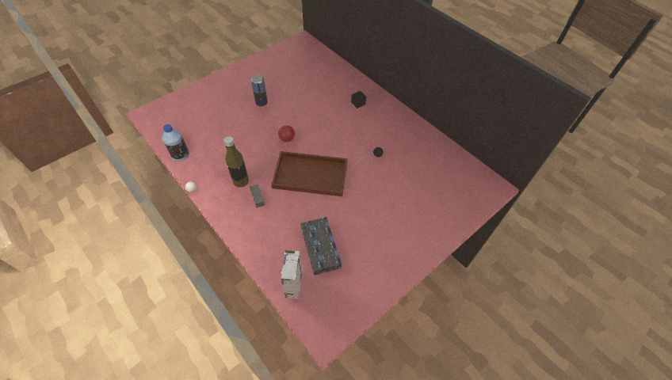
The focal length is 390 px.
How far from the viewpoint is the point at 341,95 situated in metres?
1.758

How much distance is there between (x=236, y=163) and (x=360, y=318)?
0.658m

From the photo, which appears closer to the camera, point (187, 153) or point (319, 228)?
point (319, 228)

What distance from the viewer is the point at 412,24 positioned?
145.1 cm

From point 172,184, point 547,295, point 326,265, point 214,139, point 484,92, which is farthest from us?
point 172,184

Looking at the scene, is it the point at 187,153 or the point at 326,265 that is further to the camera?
the point at 187,153

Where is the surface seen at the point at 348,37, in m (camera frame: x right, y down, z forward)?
(0.056, -0.699, 1.788)

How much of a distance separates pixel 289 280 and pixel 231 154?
49.0cm

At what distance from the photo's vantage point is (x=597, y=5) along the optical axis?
216.9 centimetres

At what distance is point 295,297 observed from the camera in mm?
1211

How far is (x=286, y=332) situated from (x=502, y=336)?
1035mm

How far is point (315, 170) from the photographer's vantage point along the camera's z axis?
59.37 inches

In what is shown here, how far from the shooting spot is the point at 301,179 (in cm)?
148.3

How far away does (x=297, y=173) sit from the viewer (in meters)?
1.498

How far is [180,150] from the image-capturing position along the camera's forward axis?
1.480 meters

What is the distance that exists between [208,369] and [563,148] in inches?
97.09

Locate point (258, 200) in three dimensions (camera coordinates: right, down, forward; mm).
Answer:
(-276, 38, 1393)
